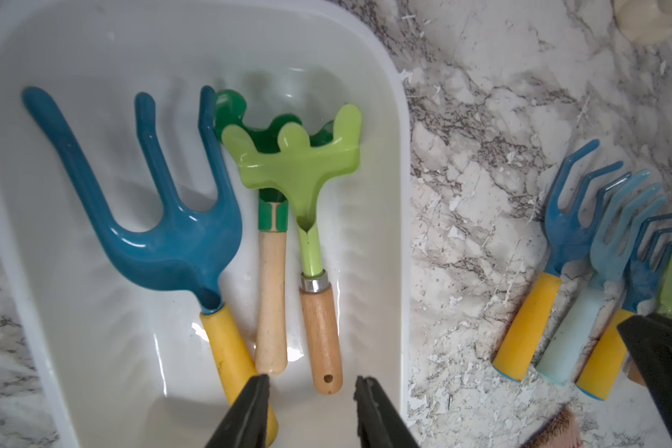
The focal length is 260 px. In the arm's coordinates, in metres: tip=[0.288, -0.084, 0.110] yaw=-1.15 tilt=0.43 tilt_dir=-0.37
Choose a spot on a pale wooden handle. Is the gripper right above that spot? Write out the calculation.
Pale wooden handle: at (271, 302)
Where the gripper would land: (272, 301)
Error right in the image ≈ 0.000 m
Error up in the image ≈ 0.000 m
Image right, in the arm's axes = (cos(yaw), sin(yaw)) = (cos(-1.15), sin(-1.15)) = (0.408, -0.913)
Image up, in the arm's axes = (-sin(yaw), cos(yaw)) = (0.913, 0.408)
Move = error right × image right + error up × image up = 0.000 × (0.408, -0.913) + 0.000 × (0.913, 0.408) = (0.000, 0.000) m
Goal = tip + move = (0.288, -0.084) + (0.000, 0.000) = (0.288, -0.084) m
Length of the move = √(0.000² + 0.000²) = 0.000 m
Lined up (within 0.02 m)? 0.000 < 0.02, so yes
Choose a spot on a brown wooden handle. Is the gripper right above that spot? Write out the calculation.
Brown wooden handle: at (320, 326)
Where the gripper would land: (272, 301)
Error right in the image ≈ 0.031 m
Error up in the image ≈ -0.018 m
Image right, in the arm's axes = (cos(yaw), sin(yaw)) = (cos(-1.15), sin(-1.15)) = (0.408, -0.913)
Image up, in the arm's axes = (-sin(yaw), cos(yaw)) = (0.913, 0.408)
Move = error right × image right + error up × image up = 0.031 × (0.408, -0.913) + (-0.018) × (0.913, 0.408) = (-0.004, -0.036) m
Goal = tip + move = (0.288, -0.084) + (-0.004, -0.036) = (0.284, -0.120) m
Length of the move = √((-0.004)² + (-0.036)²) = 0.036 m
Lined up (within 0.02 m)? 0.036 ≥ 0.02, so no
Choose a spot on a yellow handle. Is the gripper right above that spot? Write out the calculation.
Yellow handle: at (232, 350)
Where the gripper would land: (272, 301)
Error right in the image ≈ -0.026 m
Error up in the image ≈ -0.024 m
Image right, in the arm's axes = (cos(yaw), sin(yaw)) = (cos(-1.15), sin(-1.15)) = (0.408, -0.913)
Image up, in the arm's axes = (-sin(yaw), cos(yaw)) = (0.913, 0.408)
Move = error right × image right + error up × image up = -0.026 × (0.408, -0.913) + (-0.024) × (0.913, 0.408) = (-0.033, 0.014) m
Goal = tip + move = (0.288, -0.084) + (-0.033, 0.014) = (0.255, -0.070) m
Length of the move = √((-0.033)² + 0.014²) = 0.036 m
Lined up (within 0.02 m)? 0.036 ≥ 0.02, so no
